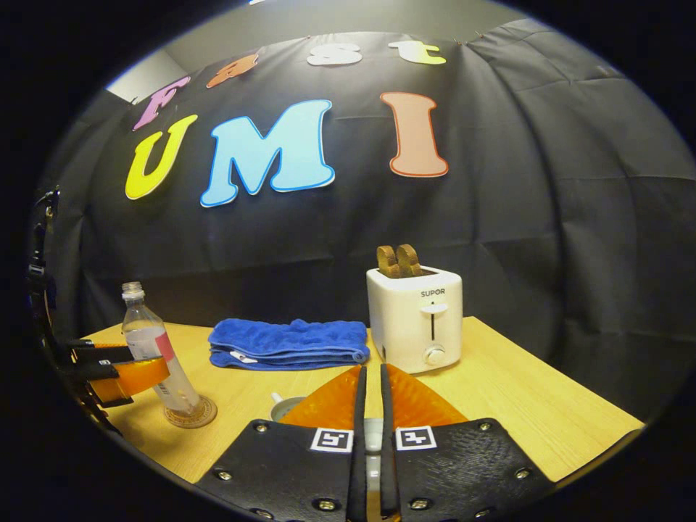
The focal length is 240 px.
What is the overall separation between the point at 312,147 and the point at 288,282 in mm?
373

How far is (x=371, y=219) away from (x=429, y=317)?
30.8 centimetres

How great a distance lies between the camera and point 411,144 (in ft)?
1.682

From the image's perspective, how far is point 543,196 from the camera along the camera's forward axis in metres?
0.383

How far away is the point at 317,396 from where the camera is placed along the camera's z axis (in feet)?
0.325

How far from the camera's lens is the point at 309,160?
50.1cm

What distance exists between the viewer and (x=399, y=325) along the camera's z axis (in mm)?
294

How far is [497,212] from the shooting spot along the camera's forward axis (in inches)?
18.94

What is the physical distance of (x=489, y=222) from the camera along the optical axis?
0.498 m

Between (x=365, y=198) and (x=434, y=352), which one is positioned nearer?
(x=434, y=352)

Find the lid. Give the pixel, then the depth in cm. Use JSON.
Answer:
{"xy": [374, 435], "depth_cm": 6.7}

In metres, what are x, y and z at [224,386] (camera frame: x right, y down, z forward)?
(-0.199, 0.217, 0.272)

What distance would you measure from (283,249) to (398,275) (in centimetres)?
27.8

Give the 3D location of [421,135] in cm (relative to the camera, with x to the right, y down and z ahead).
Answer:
(18.7, -38.5, 51.2)

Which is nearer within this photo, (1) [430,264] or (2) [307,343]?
(2) [307,343]

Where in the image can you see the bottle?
[148, 341]

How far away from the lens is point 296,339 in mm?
411

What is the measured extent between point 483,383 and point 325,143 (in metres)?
0.628

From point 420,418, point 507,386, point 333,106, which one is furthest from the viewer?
point 333,106
